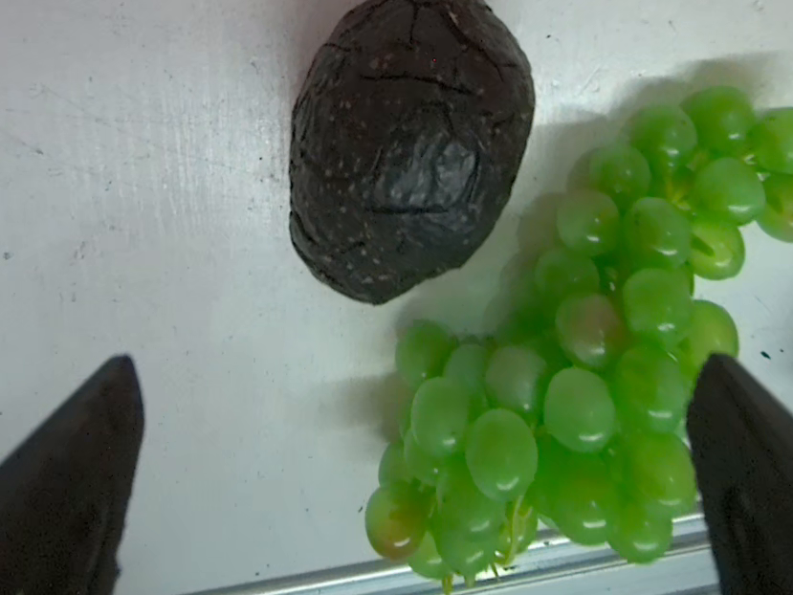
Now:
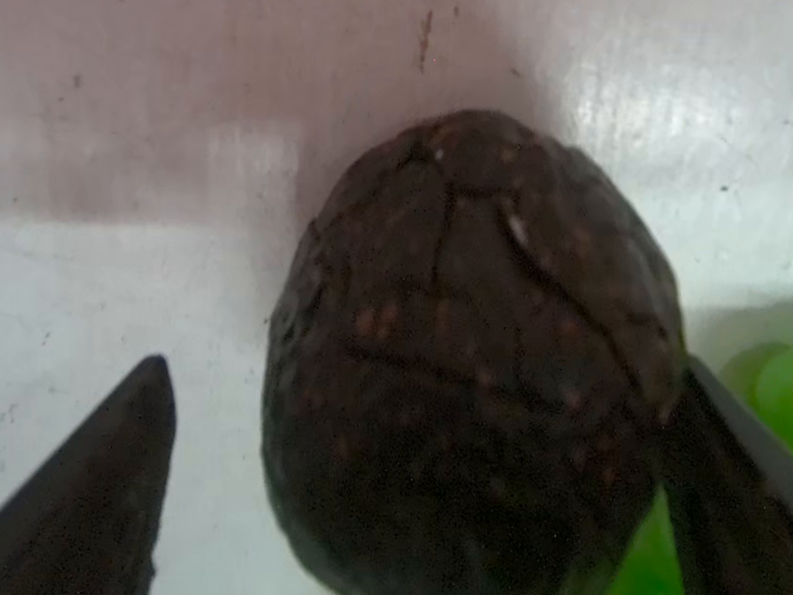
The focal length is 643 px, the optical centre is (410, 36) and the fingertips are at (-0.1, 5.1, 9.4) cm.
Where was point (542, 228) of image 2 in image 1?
[465, 18]
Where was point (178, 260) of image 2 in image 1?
[199, 116]
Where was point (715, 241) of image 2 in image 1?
[549, 72]
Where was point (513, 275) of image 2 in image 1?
[451, 36]
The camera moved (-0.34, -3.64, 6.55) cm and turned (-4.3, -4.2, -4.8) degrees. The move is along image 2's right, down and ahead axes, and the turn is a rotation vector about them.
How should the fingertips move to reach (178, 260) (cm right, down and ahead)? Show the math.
In image 1: (199, 116)
Lens distortion: small
Without the rotation = (199, 116) rotated by (4.3, 4.2, 4.8) degrees = (247, 51)
Shift in y = 51 - 260 = -209 px
Pixels from centre = 51 - 36 = 15 px
Depth = (focal length × move down - pixels from centre × move ahead) / shift = (643 × (-3.64) - 15 × 6.55) / (-209) = (-2340.52 - 98.25) / (-209) = -2438.77 / (-209) = 11.7 cm
Right of the camera ≈ -4.2 cm
Down from the camera ≈ 3.8 cm
From the fingertips = (right, down, depth) - fingertips = (-4.2, 3.8, 11.7) - (-0.1, 5.1, 9.4) = (-4.1, -1.3, 2.3) cm
Between the fingers? no
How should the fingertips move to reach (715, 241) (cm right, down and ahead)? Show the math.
In image 1: (549, 72)
Lens distortion: small
Without the rotation = (549, 72) rotated by (4.3, 4.2, 4.8) degrees = (597, 38)
Shift in y = 38 - 241 = -203 px
Pixels from centre = 38 - 36 = 2 px
Depth = (focal length × move down - pixels from centre × move ahead) / shift = (643 × (-3.64) - 2 × 6.55) / (-203) = (-2340.52 - 13.1) / (-203) = -2353.62 / (-203) = 11.6 cm
Right of the camera ≈ 5.5 cm
Down from the camera ≈ 3.5 cm
From the fingertips = (right, down, depth) - fingertips = (5.5, 3.5, 11.6) - (-0.1, 5.1, 9.4) = (5.6, -1.6, 2.2) cm
Between the fingers? no
